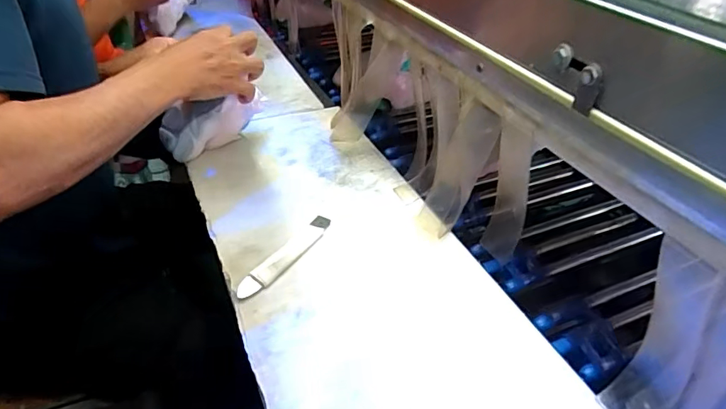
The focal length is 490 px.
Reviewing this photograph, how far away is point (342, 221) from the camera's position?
2.216ft

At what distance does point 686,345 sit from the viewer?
41.0 centimetres

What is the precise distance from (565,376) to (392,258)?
9.08 inches

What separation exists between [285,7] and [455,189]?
1031 mm

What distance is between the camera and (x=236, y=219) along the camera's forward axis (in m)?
0.673

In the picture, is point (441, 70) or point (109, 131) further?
point (441, 70)

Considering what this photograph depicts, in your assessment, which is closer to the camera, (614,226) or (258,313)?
(258,313)

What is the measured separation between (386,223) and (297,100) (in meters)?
0.428

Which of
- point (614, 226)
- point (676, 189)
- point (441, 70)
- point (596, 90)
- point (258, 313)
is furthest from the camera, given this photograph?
point (614, 226)

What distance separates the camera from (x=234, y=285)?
0.576m

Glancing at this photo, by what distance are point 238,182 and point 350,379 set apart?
37.6 cm

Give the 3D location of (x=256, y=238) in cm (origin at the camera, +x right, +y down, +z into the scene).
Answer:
(-13.8, 4.4, 64.1)

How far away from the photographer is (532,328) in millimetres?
545

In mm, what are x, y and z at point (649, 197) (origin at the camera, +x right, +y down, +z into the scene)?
(224, -6, 387)

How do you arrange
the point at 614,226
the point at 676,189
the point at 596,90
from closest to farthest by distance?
the point at 676,189 → the point at 596,90 → the point at 614,226

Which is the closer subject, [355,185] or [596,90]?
[596,90]

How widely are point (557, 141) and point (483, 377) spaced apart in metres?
0.239

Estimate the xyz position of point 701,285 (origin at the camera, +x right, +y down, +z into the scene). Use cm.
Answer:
(25.4, 6.1, 37.1)

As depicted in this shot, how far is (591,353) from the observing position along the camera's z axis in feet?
1.837

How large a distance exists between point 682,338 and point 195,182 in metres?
0.629

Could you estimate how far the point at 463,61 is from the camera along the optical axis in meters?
0.563

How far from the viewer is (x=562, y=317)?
0.607 meters

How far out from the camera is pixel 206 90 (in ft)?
2.021
